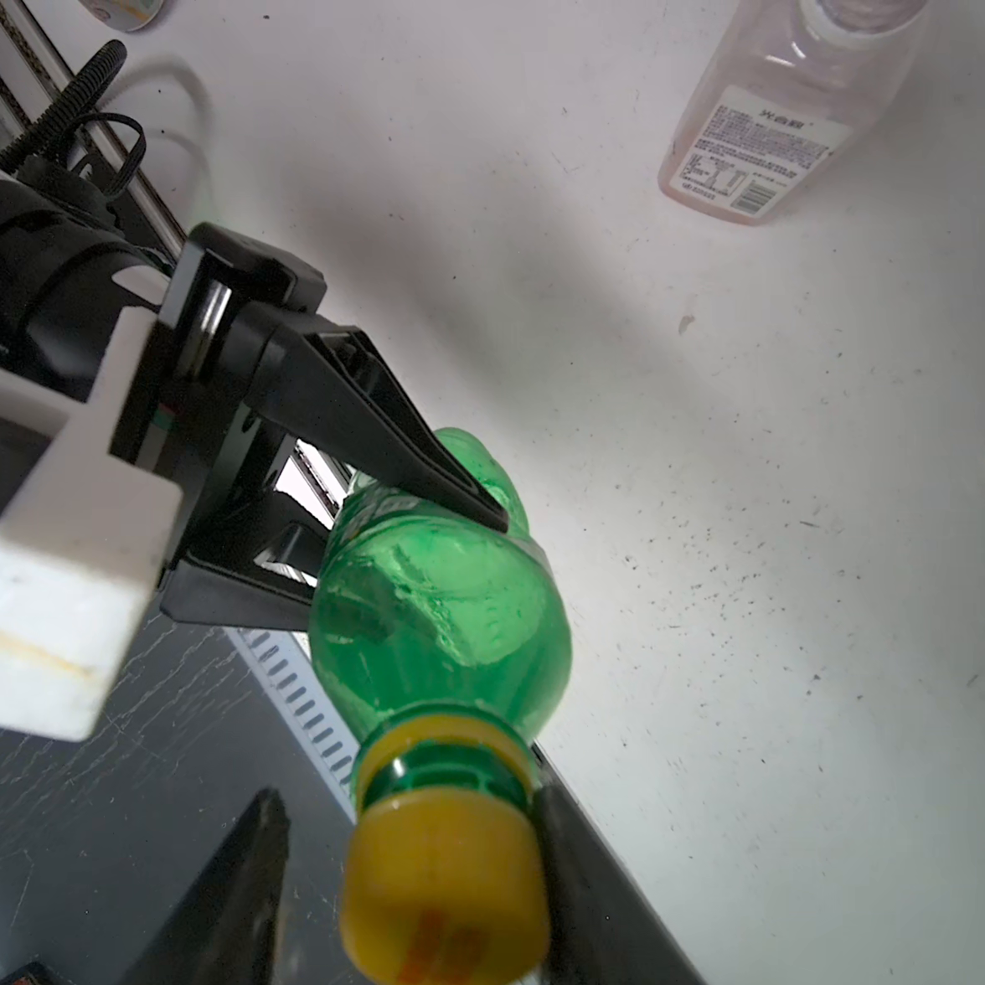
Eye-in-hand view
[request] Is it wrong to say that the bottle at (x=801, y=81) sits left of the yellow cap at (x=444, y=894) from the camera's point of view?
[A] yes
[B] no
[reply] A
[request] Once the picture is given a quarter turn to the left, is the yellow cap at (x=444, y=894) positioned higher or lower than the bottle at (x=801, y=81)?
[A] higher
[B] lower
[reply] B
[request] Towing the yellow cap at (x=444, y=894) and the bottle at (x=801, y=81) away from the lens together, is the yellow cap at (x=444, y=894) the trailing one?
[A] no
[B] yes
[reply] B
[request] Suppose one were moved onto the camera's line of sight to the other, both keeping their distances. Which of the bottle at (x=801, y=81) or the yellow cap at (x=444, y=894) would do the blocking?
[A] the yellow cap
[B] the bottle
[reply] A
